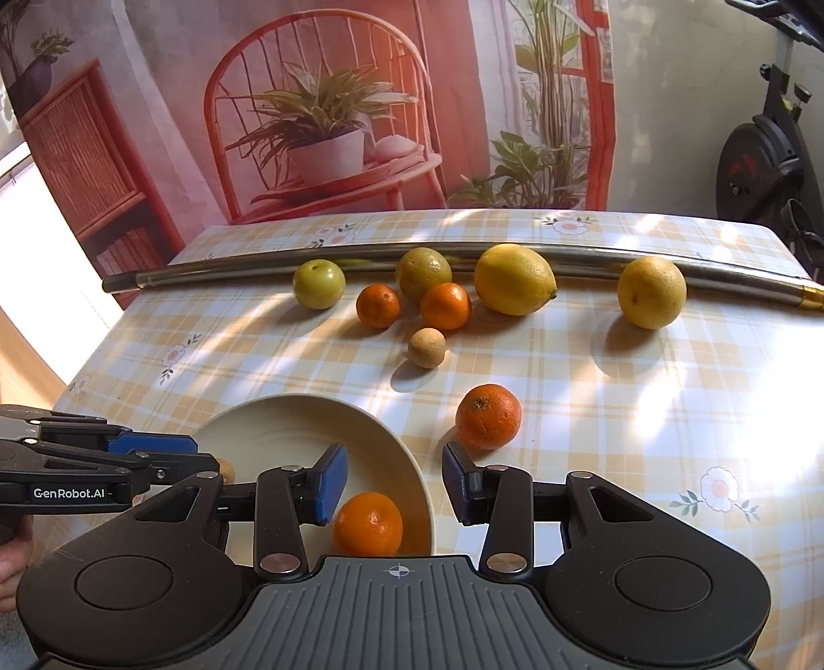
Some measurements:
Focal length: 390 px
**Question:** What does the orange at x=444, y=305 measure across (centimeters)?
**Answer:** around 3.7 cm

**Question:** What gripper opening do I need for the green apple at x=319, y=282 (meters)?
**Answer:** around 0.047 m

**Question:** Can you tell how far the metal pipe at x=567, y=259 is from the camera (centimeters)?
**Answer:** around 29.5 cm

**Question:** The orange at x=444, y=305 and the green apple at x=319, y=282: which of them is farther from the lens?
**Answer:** the green apple

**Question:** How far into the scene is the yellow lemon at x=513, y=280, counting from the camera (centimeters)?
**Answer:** around 26.1 cm

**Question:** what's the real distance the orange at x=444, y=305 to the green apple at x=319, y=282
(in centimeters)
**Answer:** around 11.4 cm

